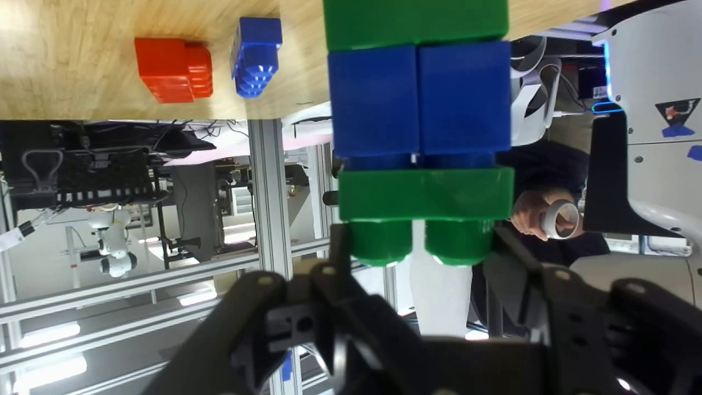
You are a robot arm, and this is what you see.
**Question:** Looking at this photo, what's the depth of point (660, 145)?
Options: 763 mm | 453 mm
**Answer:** 453 mm

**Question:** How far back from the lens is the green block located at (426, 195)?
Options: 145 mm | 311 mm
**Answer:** 145 mm

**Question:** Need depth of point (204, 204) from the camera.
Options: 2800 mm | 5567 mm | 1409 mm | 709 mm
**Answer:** 2800 mm

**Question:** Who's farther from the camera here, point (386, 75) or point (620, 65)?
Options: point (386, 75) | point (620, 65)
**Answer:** point (620, 65)

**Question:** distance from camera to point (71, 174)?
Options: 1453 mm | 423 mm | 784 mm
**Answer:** 1453 mm

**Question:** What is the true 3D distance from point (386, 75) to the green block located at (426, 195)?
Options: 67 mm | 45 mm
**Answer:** 45 mm

